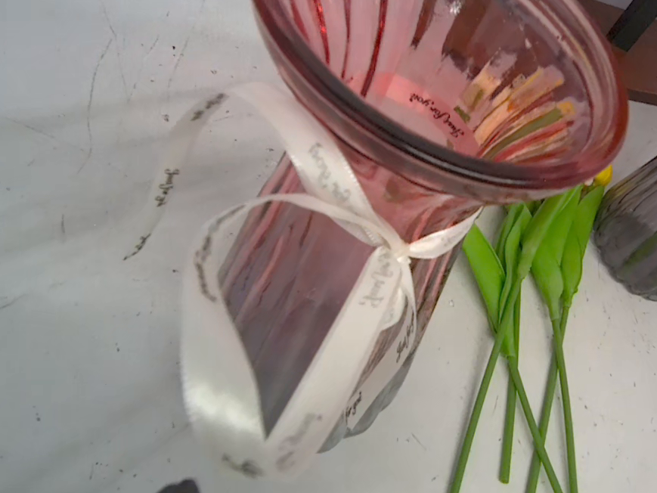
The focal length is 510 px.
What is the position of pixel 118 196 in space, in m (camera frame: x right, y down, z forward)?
(-0.113, -0.027, 0.327)

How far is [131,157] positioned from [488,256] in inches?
9.00

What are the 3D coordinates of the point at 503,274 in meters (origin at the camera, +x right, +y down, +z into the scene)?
(0.121, 0.018, 0.334)

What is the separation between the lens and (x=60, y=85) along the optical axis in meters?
0.36

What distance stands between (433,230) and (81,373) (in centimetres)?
20.6

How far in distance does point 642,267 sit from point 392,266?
31.6 cm

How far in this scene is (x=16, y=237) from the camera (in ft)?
1.00

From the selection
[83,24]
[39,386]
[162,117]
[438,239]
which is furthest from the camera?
[83,24]

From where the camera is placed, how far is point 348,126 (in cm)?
10.1

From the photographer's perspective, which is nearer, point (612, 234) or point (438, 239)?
point (438, 239)

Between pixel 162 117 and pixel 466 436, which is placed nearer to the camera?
pixel 466 436

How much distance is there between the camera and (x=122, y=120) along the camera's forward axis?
1.162 ft

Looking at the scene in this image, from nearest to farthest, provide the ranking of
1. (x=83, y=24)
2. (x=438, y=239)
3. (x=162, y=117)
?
1. (x=438, y=239)
2. (x=162, y=117)
3. (x=83, y=24)

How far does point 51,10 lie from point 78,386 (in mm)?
244

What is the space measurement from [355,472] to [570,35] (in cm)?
22.5

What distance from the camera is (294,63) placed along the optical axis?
103 millimetres

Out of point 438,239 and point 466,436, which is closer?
point 438,239

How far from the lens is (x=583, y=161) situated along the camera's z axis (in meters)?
0.11

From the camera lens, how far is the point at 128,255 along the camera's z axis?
1.021ft

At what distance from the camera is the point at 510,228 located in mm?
352

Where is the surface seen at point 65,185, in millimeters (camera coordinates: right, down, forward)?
(-138, -33, 325)

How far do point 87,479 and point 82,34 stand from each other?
0.866ft

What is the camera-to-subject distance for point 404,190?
11.5cm
